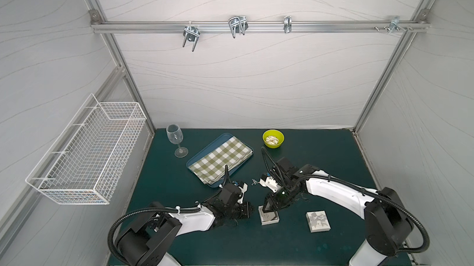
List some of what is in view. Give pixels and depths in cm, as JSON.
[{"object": "clear wine glass", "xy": [174, 133], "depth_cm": 99.7}, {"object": "white striped item in bowl", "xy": [271, 139], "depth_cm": 115.4}, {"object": "blue rectangular tray", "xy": [209, 149], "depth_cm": 114.1}, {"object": "white wire basket", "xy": [87, 163], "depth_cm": 70.0}, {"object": "yellow-green plastic bowl", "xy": [279, 135], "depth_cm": 116.5}, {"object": "green checked cloth", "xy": [210, 169], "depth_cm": 105.9}]
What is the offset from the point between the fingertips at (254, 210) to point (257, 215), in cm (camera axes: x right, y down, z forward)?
1.3, 2.3, 1.6
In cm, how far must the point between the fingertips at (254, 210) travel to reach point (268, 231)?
10.0
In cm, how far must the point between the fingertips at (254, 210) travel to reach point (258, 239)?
11.1
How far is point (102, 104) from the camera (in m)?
0.775
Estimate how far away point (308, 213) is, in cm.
89.1
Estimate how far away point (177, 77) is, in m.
1.012
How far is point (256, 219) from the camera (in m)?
0.906
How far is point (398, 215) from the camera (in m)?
0.481
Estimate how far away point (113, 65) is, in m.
0.915
